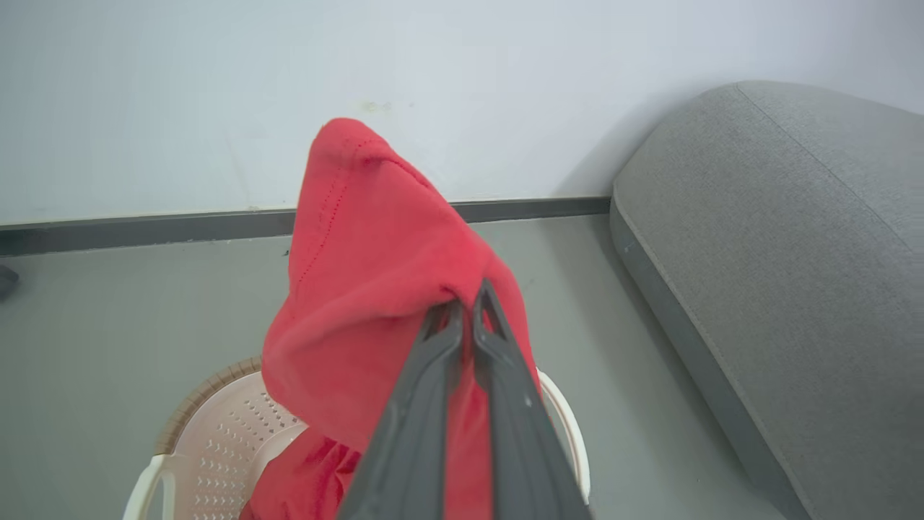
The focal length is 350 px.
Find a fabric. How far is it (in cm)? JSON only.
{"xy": [765, 185], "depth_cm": 36.9}
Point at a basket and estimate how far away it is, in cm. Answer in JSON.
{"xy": [232, 428], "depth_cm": 28.3}
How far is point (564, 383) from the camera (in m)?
0.487
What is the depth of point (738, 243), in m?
0.394
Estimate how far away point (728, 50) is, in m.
0.439
